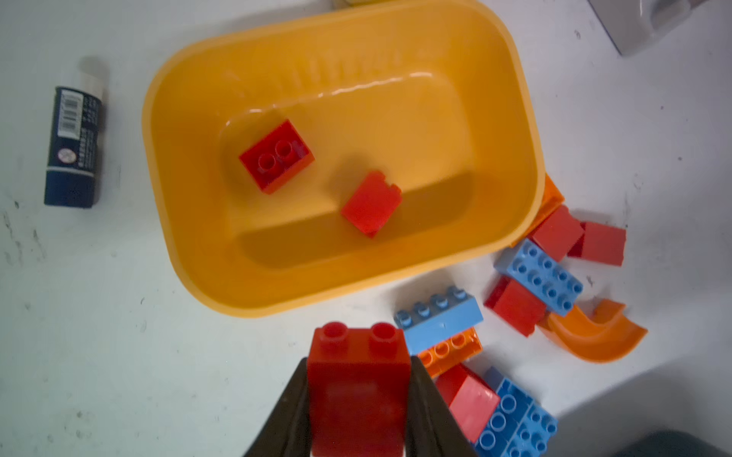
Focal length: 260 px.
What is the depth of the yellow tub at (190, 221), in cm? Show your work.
Real span: about 24.3 cm
Edge pixels: (154, 196), (532, 109)
Span in the image = sqrt((532 - 154)^2 + (196 - 109)^2) = 388 px
Depth = focal length * real span / span in the image = 260 * 24.3 / 388 = 16.3 cm
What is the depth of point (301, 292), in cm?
16.5
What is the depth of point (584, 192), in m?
0.241
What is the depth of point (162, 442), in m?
0.212
